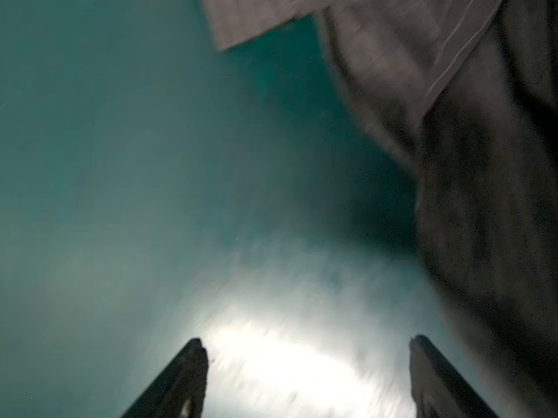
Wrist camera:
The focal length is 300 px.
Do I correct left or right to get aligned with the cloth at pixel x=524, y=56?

right

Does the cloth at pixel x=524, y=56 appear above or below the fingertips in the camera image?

above

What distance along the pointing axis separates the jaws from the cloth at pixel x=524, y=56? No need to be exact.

10 cm

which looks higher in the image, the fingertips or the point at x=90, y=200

the point at x=90, y=200

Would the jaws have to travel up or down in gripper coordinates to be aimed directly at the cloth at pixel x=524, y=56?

up

